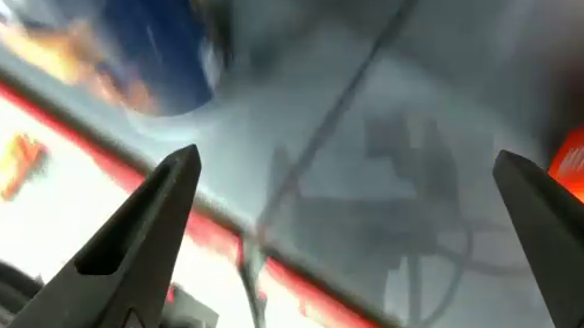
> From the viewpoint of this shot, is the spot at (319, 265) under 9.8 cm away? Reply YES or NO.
NO.
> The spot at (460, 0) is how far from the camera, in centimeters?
Approx. 23.1 cm.
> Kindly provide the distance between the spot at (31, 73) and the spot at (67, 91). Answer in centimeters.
Approx. 2.4 cm.
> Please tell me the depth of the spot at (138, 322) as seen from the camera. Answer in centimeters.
Approx. 8.1 cm.
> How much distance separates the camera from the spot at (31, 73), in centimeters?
Approx. 23.2 cm.
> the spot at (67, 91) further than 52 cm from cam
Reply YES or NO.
NO.
